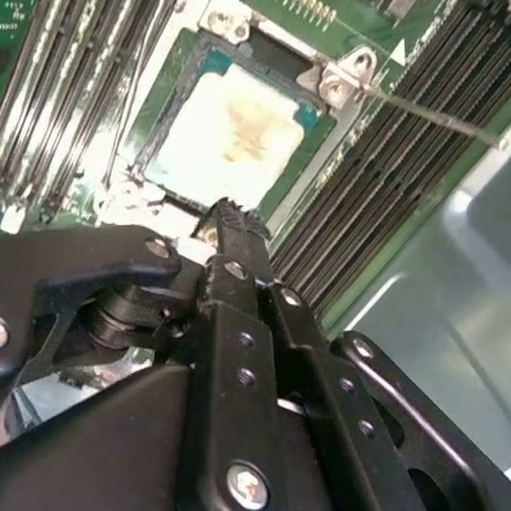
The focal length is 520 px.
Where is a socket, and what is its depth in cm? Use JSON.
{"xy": [172, 100], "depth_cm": 18.4}
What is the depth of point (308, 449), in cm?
8.4
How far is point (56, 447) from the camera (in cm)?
6.2
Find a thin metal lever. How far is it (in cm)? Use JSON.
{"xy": [431, 117], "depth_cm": 18.9}
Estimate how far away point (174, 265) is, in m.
0.119
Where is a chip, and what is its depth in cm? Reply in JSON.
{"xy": [235, 131], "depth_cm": 18.4}
